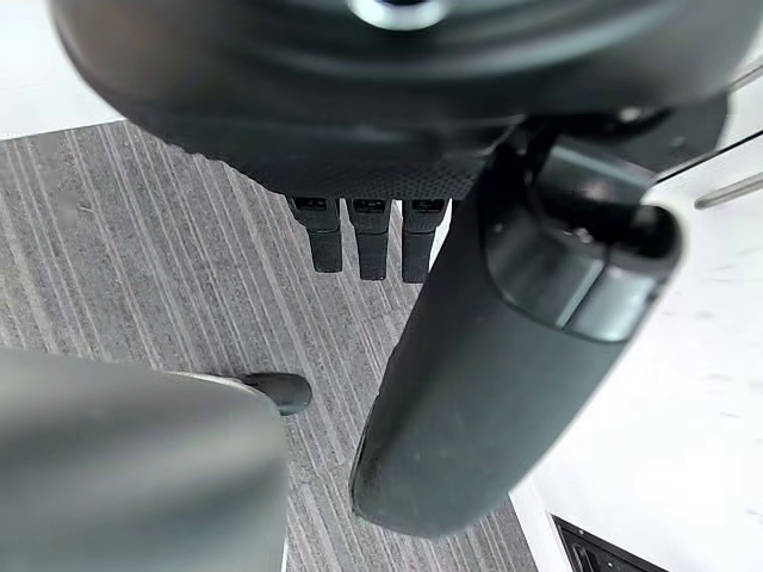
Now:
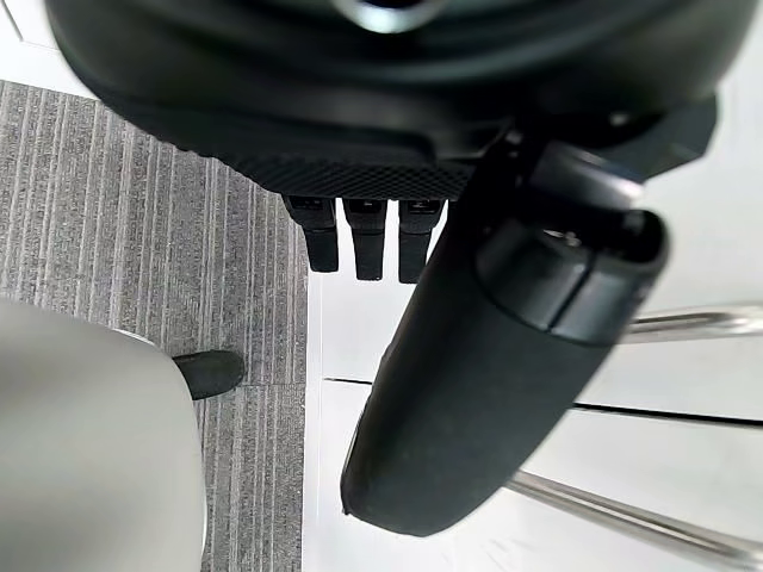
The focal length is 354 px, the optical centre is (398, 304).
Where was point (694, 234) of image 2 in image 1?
out of view
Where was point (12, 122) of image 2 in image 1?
[128, 156]
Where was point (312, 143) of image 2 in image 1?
on the gripper
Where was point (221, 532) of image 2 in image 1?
hidden
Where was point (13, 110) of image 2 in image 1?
[123, 145]
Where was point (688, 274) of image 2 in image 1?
out of view
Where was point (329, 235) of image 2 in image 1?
on the gripper
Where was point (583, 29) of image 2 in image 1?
on the gripper
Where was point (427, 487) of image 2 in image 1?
on the gripper
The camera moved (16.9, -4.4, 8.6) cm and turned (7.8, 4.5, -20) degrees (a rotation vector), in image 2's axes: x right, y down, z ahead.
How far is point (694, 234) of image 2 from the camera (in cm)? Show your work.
Same point in image 1: out of view, so can't triangulate
Estimated depth ≈ 14.0 cm
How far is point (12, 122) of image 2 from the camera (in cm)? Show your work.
Same point in image 1: (128, 156)
Lens distortion: too large to triangulate
Estimated depth ≈ 48.9 cm
